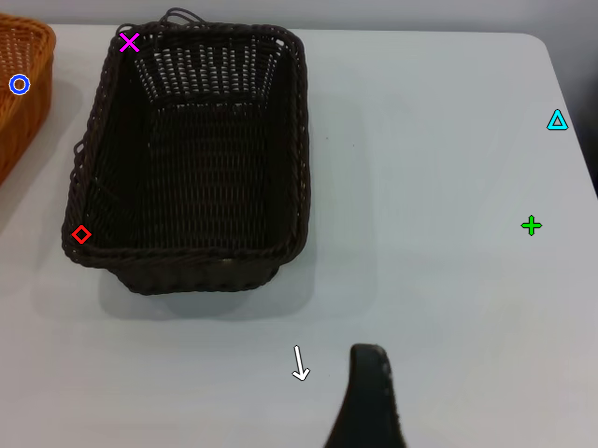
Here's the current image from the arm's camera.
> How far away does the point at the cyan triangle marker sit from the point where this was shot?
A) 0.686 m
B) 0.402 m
A
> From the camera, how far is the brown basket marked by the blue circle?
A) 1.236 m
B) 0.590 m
B
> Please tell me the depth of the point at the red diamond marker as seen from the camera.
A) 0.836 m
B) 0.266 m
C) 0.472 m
C
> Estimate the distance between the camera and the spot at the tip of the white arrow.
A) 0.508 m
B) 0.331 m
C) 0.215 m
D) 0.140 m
A
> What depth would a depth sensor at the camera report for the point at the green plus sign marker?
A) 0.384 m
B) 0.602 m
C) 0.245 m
B
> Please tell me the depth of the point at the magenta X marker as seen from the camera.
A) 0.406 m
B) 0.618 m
B
